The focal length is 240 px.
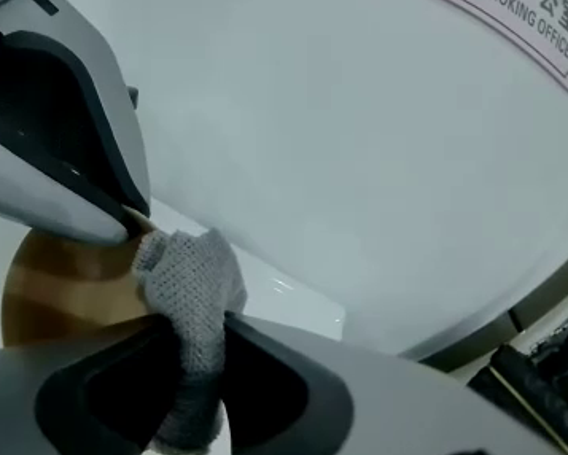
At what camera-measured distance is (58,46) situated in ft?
0.150

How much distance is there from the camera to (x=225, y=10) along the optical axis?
20.2 centimetres

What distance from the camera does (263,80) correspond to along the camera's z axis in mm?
238

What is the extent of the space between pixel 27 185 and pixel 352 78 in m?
0.269

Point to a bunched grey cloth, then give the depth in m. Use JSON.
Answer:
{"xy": [190, 280], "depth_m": 0.091}

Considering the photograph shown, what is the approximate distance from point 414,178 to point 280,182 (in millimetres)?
148

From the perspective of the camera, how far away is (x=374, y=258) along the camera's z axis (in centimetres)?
30.7

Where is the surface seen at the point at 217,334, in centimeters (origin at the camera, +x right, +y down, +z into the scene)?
(-2.4, 4.3, 9.1)

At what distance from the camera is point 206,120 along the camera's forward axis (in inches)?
10.83

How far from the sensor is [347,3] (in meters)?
0.184

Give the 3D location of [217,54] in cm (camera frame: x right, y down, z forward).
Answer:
(-6.7, -20.3, 23.1)

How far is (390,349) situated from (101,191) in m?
0.430

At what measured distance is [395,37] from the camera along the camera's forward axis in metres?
0.192

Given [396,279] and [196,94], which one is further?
[396,279]

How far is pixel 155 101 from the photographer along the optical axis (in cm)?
27.6

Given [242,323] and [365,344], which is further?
[365,344]

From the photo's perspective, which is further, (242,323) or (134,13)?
(134,13)
